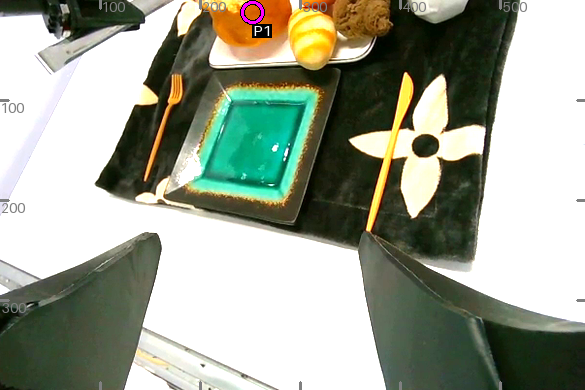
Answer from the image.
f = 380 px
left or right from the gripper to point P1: Left
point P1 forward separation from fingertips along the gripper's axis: 0.399 m
